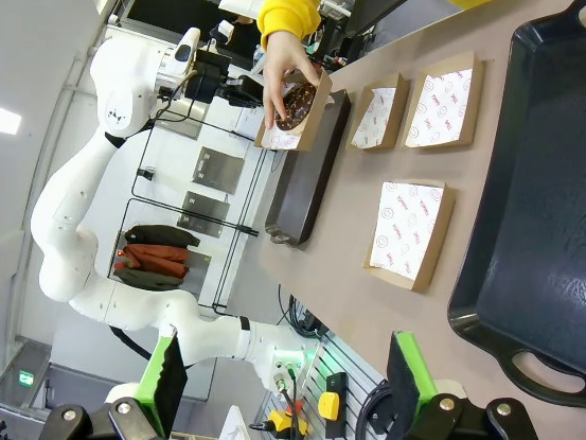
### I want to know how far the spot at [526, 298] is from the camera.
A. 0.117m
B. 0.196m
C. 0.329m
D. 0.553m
C. 0.329m

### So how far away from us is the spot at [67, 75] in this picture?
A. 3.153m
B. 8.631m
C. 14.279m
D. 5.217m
A. 3.153m

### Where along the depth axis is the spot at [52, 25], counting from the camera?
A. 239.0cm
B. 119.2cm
A. 239.0cm

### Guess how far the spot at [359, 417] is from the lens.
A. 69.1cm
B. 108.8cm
A. 69.1cm

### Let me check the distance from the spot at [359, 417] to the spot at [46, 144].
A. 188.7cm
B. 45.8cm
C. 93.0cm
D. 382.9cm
D. 382.9cm

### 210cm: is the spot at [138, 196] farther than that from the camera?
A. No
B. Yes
B. Yes

